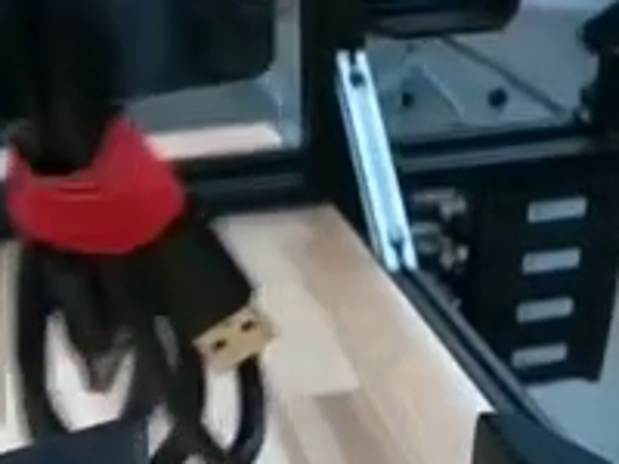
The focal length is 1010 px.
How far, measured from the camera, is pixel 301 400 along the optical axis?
0.506m

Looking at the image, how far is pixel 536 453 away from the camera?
3.71 inches

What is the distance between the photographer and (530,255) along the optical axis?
0.790 meters

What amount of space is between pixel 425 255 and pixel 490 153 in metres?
0.090

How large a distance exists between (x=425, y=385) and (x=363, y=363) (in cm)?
3.7

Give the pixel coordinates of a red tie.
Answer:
[97, 193]

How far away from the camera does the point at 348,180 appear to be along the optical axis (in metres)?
0.710

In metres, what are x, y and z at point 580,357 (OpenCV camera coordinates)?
(0.218, 0.103, 0.835)

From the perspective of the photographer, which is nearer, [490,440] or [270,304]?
[490,440]

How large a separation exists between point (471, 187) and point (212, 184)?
0.193 meters

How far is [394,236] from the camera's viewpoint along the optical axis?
0.650 meters

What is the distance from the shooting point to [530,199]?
2.542 ft

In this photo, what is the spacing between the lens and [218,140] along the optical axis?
80.1 centimetres

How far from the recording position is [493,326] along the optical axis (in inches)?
31.59

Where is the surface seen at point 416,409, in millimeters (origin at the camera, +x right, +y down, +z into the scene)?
(52, 89, 503)

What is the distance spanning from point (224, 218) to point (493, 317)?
23.4 cm
